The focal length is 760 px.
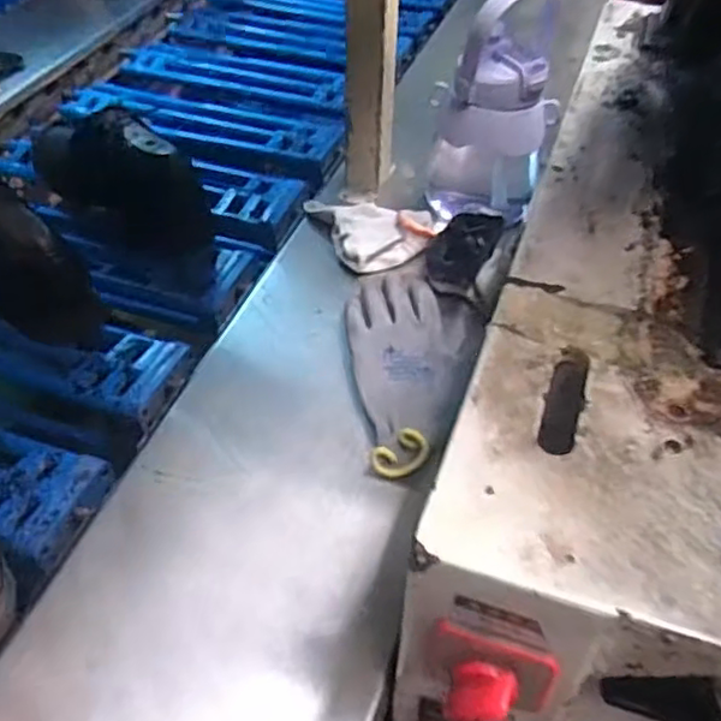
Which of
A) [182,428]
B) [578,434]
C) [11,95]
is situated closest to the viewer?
[578,434]

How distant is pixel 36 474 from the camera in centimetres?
59.9

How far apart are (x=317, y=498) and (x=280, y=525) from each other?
0.110ft

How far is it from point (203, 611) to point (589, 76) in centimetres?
56.9

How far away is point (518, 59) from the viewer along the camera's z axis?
2.256 ft

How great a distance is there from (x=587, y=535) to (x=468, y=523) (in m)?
0.055

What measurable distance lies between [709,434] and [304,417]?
30.6 centimetres

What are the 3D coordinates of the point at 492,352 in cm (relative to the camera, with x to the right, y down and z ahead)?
(7.6, -0.4, 43.8)

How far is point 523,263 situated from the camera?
0.502 metres

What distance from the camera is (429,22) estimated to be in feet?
4.064

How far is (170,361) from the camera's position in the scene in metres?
0.674

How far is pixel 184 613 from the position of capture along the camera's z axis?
0.485m

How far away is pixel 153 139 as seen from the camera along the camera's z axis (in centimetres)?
75.7

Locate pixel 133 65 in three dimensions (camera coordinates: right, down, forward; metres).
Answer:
(-0.335, -0.435, 1.115)

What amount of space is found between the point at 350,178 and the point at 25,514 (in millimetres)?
465

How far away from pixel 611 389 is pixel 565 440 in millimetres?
47

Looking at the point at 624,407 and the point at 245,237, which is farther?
the point at 245,237

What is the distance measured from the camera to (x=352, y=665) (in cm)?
46.9

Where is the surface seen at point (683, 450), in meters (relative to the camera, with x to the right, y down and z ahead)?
(0.165, 0.046, 0.389)

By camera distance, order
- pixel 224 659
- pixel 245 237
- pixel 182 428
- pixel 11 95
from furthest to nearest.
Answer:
pixel 11 95
pixel 245 237
pixel 182 428
pixel 224 659

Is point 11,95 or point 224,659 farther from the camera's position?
point 11,95

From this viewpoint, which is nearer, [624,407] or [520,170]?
[624,407]

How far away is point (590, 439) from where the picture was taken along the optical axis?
0.393 m
